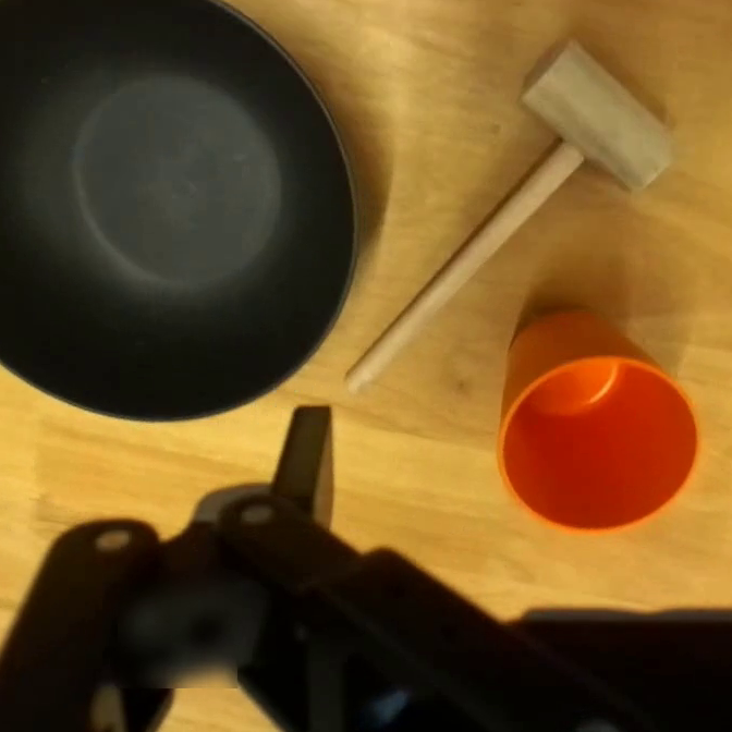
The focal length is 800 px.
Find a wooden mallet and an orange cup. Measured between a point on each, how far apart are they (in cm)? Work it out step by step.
Wooden mallet: at (609, 130), depth ≈ 31.2 cm
Orange cup: at (599, 431), depth ≈ 36.7 cm
Offset across the image ≈ 12.4 cm
Depth offset = 36.7 - 31.2 = 5.5 cm
Straight-line distance = √(offset across the image² + depth offset²) = √(12.4² + 5.5²) = 13.6 cm
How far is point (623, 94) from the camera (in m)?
0.313
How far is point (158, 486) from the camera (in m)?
0.422
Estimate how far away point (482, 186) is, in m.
0.353
